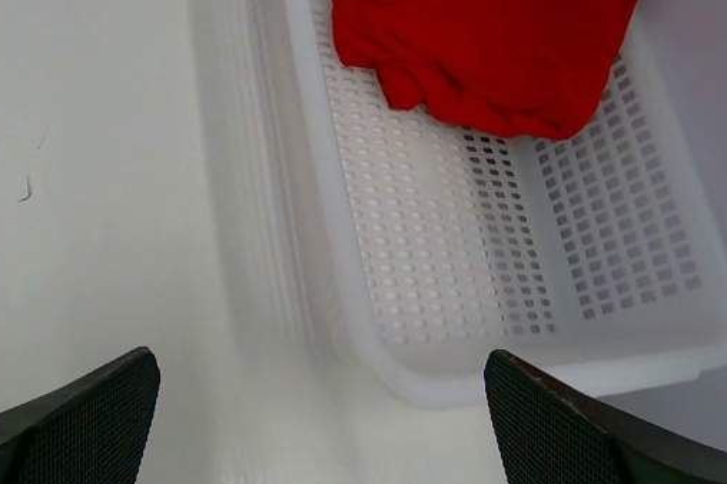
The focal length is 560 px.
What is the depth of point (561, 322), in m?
0.399
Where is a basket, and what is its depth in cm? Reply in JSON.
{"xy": [455, 244], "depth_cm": 38.5}
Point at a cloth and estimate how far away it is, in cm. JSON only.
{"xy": [505, 40], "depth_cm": 38.5}
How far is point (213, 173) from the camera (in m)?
0.340
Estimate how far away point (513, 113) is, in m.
0.393
